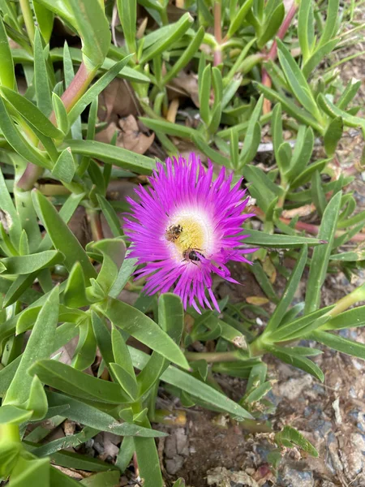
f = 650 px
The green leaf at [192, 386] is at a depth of 0.321 metres.
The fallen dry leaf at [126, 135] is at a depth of 0.422 metres.
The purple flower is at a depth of 0.338 metres.
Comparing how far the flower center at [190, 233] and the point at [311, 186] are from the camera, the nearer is the flower center at [190, 233].
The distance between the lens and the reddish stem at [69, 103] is 0.316 metres.
